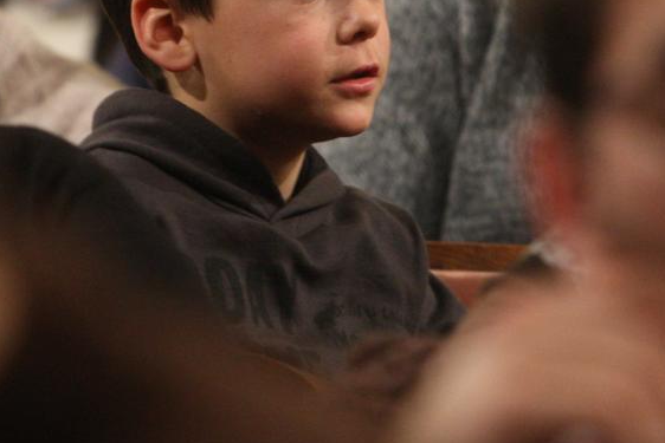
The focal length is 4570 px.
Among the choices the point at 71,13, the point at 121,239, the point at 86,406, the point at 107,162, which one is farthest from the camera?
the point at 71,13

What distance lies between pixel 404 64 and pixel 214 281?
1361mm

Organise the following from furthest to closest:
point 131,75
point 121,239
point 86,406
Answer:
point 131,75 > point 121,239 > point 86,406

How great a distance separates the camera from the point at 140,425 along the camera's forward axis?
1565 millimetres

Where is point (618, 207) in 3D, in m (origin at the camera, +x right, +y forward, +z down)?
(0.13, 2.02, -0.01)

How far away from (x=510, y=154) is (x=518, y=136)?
0.05 metres

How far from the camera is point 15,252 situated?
167cm

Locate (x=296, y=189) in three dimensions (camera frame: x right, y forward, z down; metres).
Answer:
(-0.04, 4.98, -0.03)

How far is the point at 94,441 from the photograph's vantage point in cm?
155

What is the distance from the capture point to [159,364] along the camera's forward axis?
64.2 inches

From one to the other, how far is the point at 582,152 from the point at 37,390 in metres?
0.55

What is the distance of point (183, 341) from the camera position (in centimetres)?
172

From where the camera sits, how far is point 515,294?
3.36 metres

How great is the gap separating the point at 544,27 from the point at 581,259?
119 millimetres

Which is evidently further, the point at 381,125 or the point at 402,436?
the point at 381,125

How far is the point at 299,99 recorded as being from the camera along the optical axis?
192 inches

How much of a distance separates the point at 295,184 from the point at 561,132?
291 cm

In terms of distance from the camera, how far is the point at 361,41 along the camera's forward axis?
490 centimetres

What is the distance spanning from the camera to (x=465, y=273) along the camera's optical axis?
4945 mm

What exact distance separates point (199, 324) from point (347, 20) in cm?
278

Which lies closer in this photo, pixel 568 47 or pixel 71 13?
pixel 568 47

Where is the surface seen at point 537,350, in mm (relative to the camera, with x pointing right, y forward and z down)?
(87, 1937, 54)

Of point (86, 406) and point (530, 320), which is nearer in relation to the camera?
point (86, 406)
